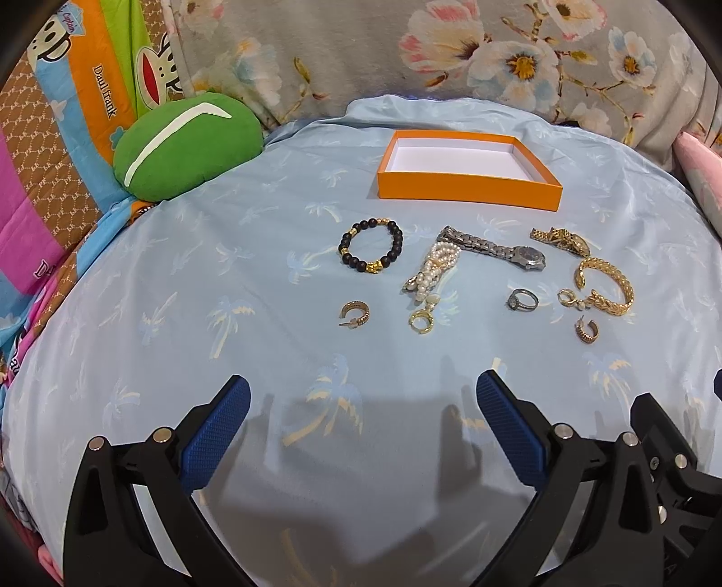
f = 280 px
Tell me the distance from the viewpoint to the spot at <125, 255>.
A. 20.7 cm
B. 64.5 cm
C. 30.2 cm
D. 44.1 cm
C.
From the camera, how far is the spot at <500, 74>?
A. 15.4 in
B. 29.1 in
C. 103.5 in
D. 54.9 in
A.
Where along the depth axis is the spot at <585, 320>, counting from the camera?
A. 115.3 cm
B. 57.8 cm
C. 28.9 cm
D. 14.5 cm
D.
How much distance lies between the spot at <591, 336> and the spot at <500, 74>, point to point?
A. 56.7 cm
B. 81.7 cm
A.
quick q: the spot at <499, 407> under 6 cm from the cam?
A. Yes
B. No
B.
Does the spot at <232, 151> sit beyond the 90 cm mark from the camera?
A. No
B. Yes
A.
